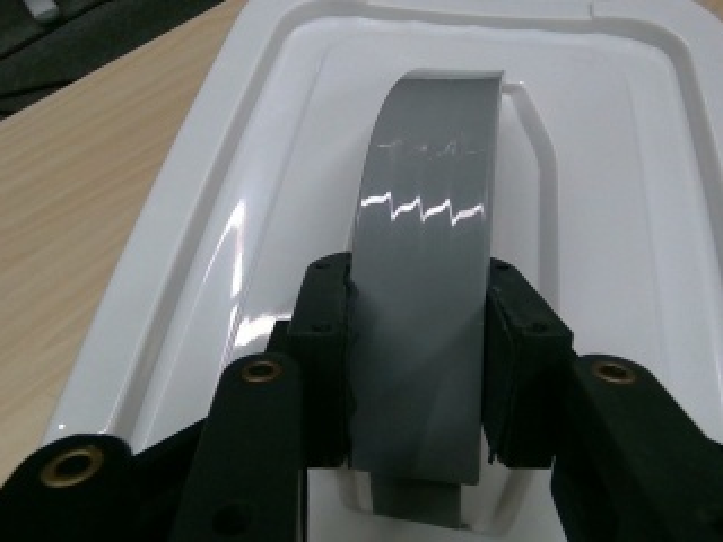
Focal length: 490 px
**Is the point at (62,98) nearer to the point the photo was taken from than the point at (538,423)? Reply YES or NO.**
NO.

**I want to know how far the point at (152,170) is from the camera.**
The estimated depth of the point at (152,170) from the camera is 0.317 m.

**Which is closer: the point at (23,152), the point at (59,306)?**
Weighing the point at (23,152) against the point at (59,306) for camera distance, the nearer is the point at (59,306).

